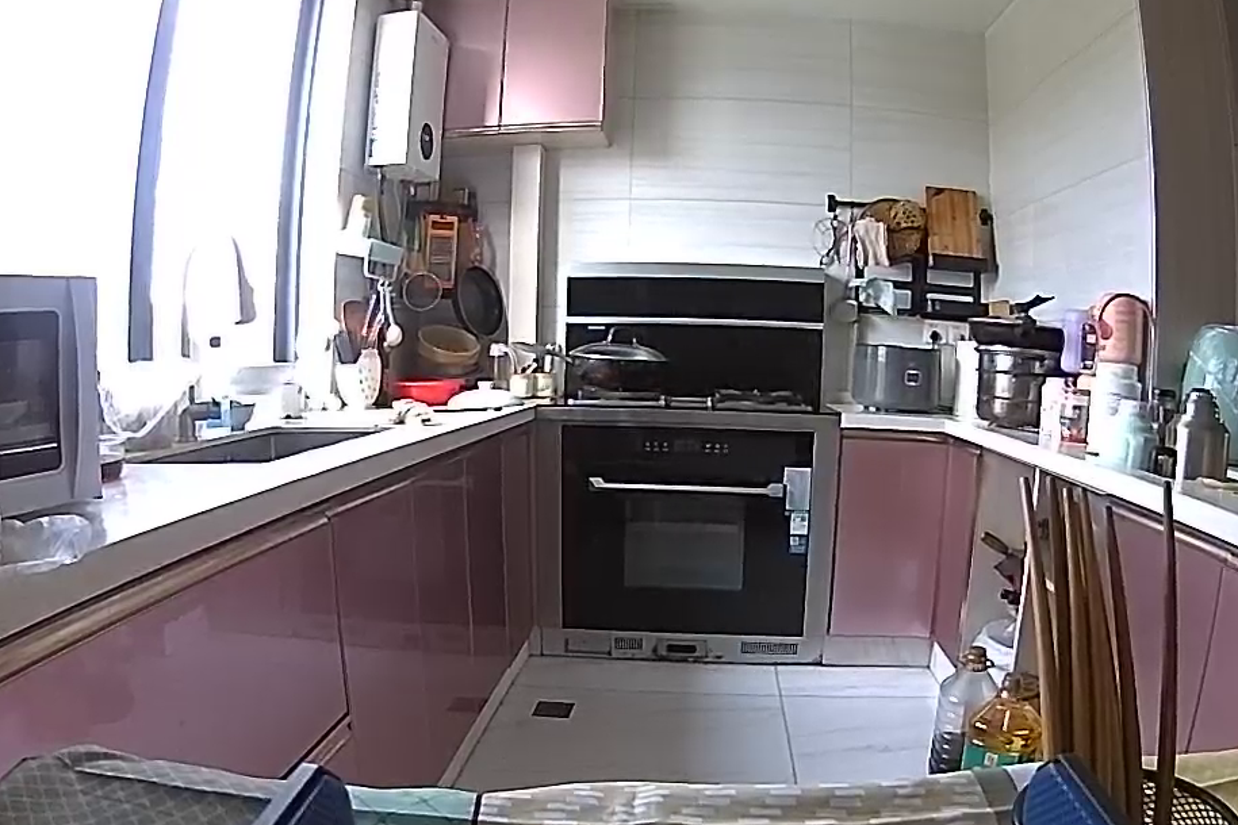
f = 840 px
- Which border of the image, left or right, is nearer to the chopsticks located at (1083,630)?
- right
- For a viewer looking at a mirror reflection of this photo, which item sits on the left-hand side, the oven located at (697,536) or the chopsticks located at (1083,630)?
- the chopsticks
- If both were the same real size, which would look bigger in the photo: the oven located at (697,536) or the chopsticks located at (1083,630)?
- the chopsticks
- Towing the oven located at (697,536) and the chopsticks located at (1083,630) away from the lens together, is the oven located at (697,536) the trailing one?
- no
